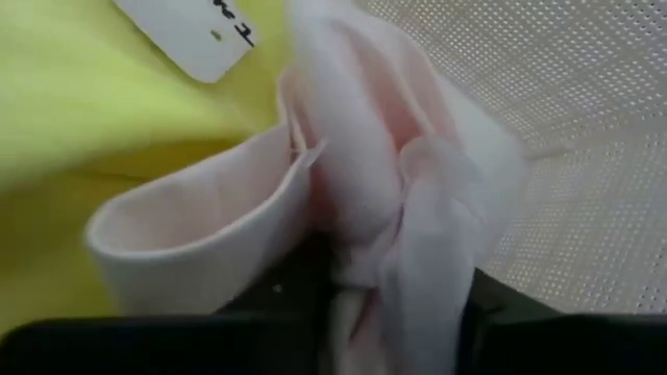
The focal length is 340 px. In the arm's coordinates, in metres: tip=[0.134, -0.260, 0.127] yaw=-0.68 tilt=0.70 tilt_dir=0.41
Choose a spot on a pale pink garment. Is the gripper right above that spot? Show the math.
Pale pink garment: pixel (386, 177)
Where the gripper would land: (372, 246)
Gap right in the picture ≈ -0.008 m, after correcting for the viewing angle (in raw pixels, the point is right of the landing spot)
Gap up in the picture ≈ 0.016 m
Picture right, in the arm's axes = (cos(yaw), sin(yaw)) = (cos(-0.68), sin(-0.68)) = (0.778, -0.629)
Picture up, in the arm's axes = (-sin(yaw), cos(yaw)) = (0.629, 0.778)
Move = gap right * picture right + gap up * picture up = -0.008 * (0.778, -0.629) + 0.016 * (0.629, 0.778) = (0.004, 0.017) m
Target = tip + move = (0.134, -0.260) + (0.004, 0.017) = (0.138, -0.243) m
Distance to move = sqrt(0.004^2 + 0.017^2) = 0.017 m
Lined up (within 0.02 m)? 0.017 < 0.02, so yes
